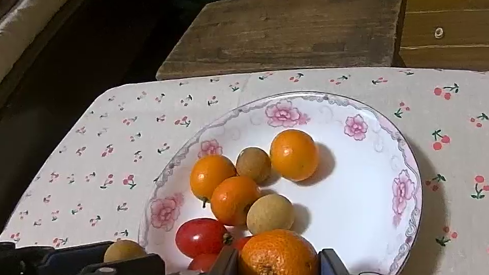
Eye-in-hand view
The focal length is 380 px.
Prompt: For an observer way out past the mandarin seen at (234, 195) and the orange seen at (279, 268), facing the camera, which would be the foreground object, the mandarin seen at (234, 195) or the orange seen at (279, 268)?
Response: the mandarin

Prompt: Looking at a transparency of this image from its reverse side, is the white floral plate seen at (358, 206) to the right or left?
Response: left

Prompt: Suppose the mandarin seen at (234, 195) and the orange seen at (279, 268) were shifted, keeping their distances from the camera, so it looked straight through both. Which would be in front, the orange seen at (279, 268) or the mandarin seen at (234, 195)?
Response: the orange

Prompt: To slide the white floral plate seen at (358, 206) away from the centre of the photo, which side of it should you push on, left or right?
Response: left

